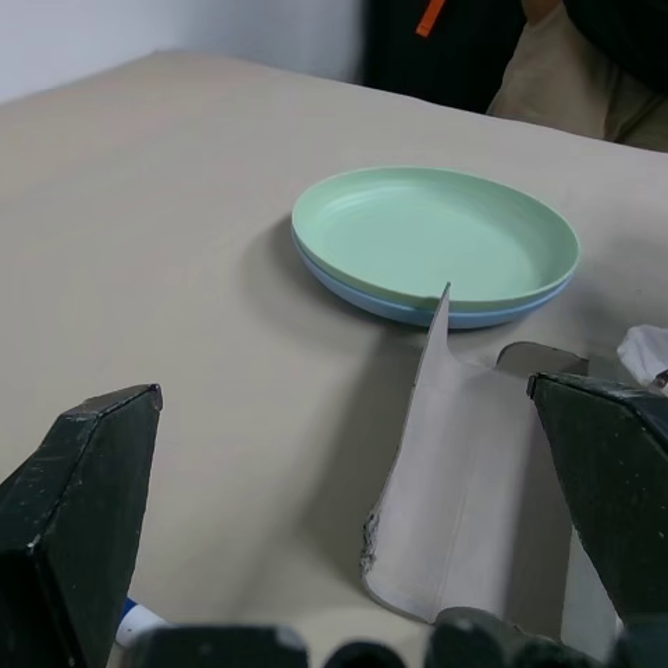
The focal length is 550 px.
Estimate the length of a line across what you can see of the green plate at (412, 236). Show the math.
True span ≈ 18.4 cm
Opposite edges: (294, 224), (579, 253)
Span in the image = √((579 - 294)² + (253 - 224)²) = 286 px
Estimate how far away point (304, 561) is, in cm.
21.4
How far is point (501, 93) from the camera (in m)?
0.924
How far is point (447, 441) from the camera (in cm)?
24.8
